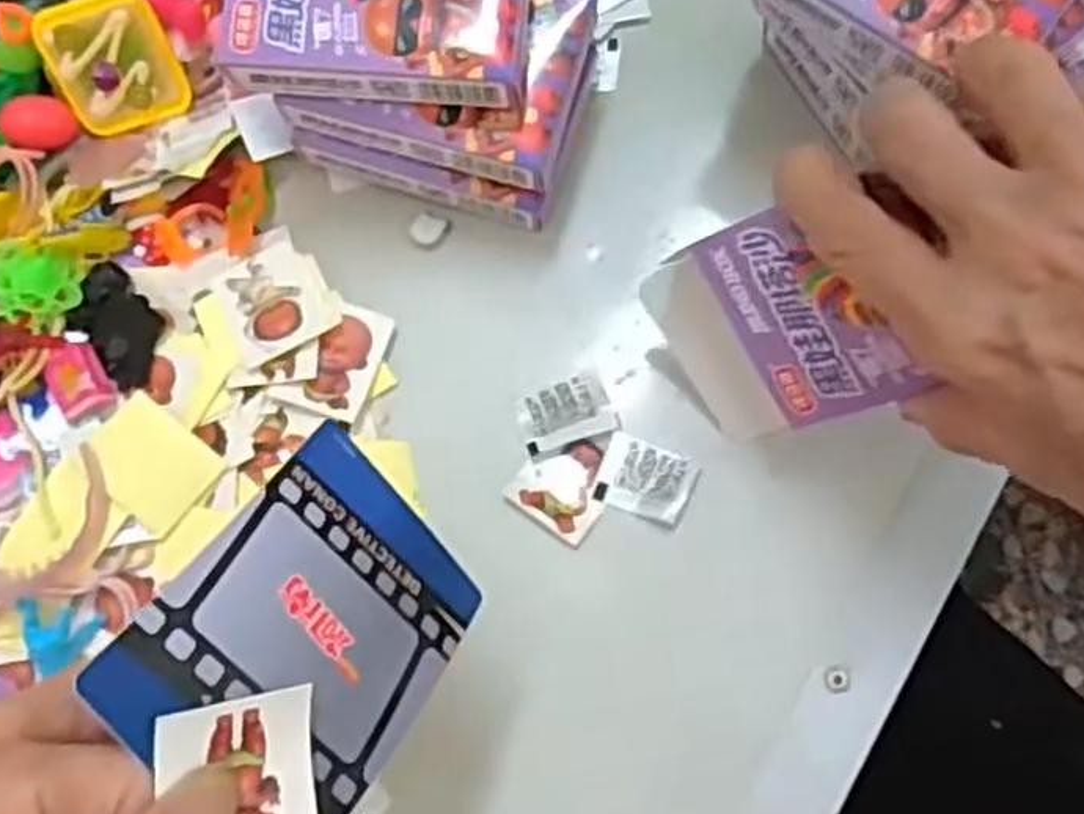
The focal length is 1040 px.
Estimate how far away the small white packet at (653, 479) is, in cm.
34.0
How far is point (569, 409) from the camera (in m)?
0.348
